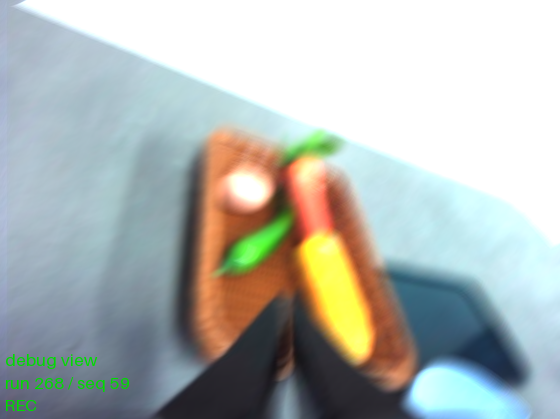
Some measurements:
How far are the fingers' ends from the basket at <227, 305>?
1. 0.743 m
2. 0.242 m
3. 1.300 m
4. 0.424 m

2

